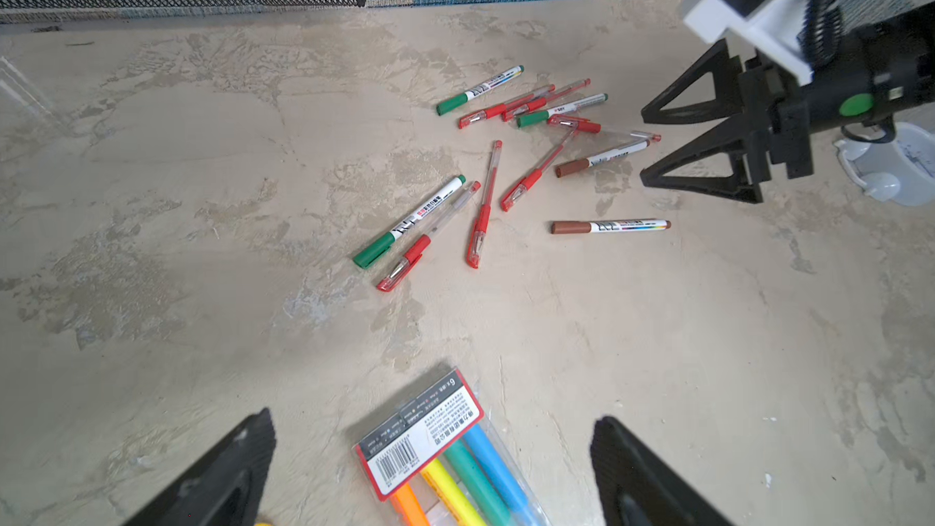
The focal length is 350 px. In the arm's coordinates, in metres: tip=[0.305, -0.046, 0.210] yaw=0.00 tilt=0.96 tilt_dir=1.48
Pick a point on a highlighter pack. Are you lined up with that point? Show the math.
Highlighter pack: pixel (439, 466)
Where the gripper would land if lowered straight down: (396, 436)
Error right in the image ≈ 0.032 m
Error up in the image ≈ -0.018 m
Image right, in the arm's axes = (cos(yaw), sin(yaw)) = (cos(0.00), sin(0.00)) = (1.000, 0.000)
Image up, in the arm's axes = (-sin(yaw), cos(yaw)) = (0.000, 1.000)
Move = error right × image right + error up × image up = 0.032 × (1.000, 0.000) + (-0.018) × (0.000, 1.000) = (0.032, -0.018) m
New position = tip + move = (0.305, -0.046) + (0.032, -0.018) = (0.337, -0.064) m
Length of the move = √(0.032² + (-0.018)²) = 0.037 m
Lined up (within 0.02 m)? 0.037 ≥ 0.02, so no
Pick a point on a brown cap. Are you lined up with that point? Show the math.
Brown cap: pixel (560, 227)
Where the gripper would land if lowered straight down: (396, 436)
Error right in the image ≈ 0.163 m
Error up in the image ≈ 0.177 m
Image right, in the arm's axes = (cos(yaw), sin(yaw)) = (cos(0.00), sin(0.00)) = (1.000, 0.000)
Image up, in the arm's axes = (-sin(yaw), cos(yaw)) = (0.000, 1.000)
Move = error right × image right + error up × image up = 0.163 × (1.000, 0.000) + 0.177 × (0.000, 1.000) = (0.163, 0.177) m
New position = tip + move = (0.305, -0.046) + (0.163, 0.177) = (0.468, 0.131) m
Length of the move = √(0.163² + 0.177²) = 0.241 m
Lined up (within 0.02 m)? 0.241 ≥ 0.02, so no
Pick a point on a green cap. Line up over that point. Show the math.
Green cap: pixel (380, 246)
Where the gripper would land if lowered straight down: (396, 436)
Error right in the image ≈ -0.019 m
Error up in the image ≈ 0.143 m
Image right, in the arm's axes = (cos(yaw), sin(yaw)) = (cos(0.00), sin(0.00)) = (1.000, 0.000)
Image up, in the arm's axes = (-sin(yaw), cos(yaw)) = (0.000, 1.000)
Move = error right × image right + error up × image up = -0.019 × (1.000, 0.000) + 0.143 × (0.000, 1.000) = (-0.019, 0.143) m
New position = tip + move = (0.305, -0.046) + (-0.019, 0.143) = (0.286, 0.097) m
Length of the move = √((-0.019)² + 0.143²) = 0.144 m
Lined up before moving (within 0.02 m)? 0.144 ≥ 0.02, so no
